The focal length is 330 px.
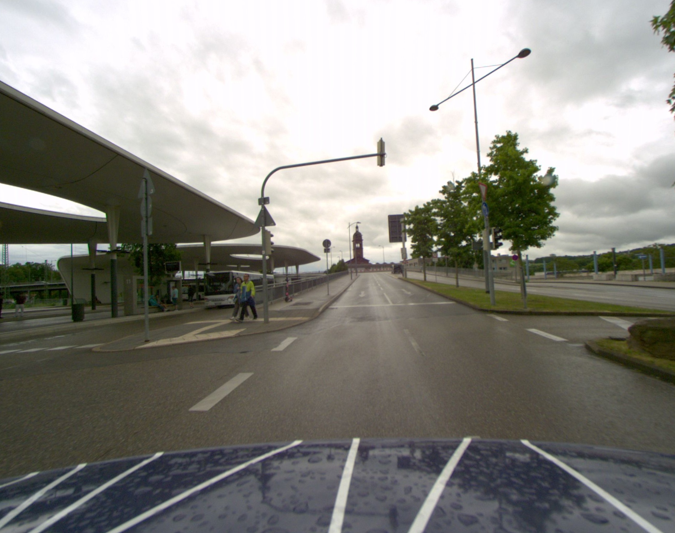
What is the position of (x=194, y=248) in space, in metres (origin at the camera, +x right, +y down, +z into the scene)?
(-18.67, -2.41, 44.90)

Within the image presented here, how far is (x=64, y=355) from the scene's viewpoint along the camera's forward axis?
8.55m

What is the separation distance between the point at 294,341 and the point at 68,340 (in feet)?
28.9

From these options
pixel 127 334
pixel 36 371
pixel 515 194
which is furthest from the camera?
pixel 515 194

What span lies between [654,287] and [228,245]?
43.9 metres

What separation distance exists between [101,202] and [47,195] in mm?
2989

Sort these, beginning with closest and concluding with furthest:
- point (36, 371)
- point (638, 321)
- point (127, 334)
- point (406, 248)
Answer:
point (36, 371) < point (638, 321) < point (127, 334) < point (406, 248)

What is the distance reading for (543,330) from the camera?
336 inches

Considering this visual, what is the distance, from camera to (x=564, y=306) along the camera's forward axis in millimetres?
12551

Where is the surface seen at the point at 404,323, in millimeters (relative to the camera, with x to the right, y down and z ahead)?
(2178, 1834, 10339)

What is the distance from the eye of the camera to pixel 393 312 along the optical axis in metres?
13.3

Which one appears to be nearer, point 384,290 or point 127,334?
point 127,334

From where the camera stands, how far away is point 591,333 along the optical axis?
26.0ft

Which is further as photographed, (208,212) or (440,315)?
(208,212)

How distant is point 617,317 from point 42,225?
35.1m

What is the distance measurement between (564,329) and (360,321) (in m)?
6.07

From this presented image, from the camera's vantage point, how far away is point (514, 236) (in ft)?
45.4

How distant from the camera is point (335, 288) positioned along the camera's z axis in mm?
29556

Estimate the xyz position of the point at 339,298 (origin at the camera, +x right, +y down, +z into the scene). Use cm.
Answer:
(27, 206, 2106)

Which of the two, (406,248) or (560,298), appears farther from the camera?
(406,248)

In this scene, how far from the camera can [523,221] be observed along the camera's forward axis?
14.2m

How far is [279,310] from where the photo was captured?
14533 millimetres

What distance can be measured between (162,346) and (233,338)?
5.54ft
